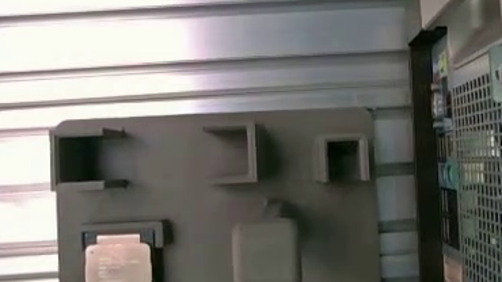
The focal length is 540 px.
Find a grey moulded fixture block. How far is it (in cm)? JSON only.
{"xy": [342, 156], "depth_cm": 35.9}
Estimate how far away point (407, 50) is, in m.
0.38
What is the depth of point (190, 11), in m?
0.38
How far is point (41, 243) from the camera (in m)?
0.37
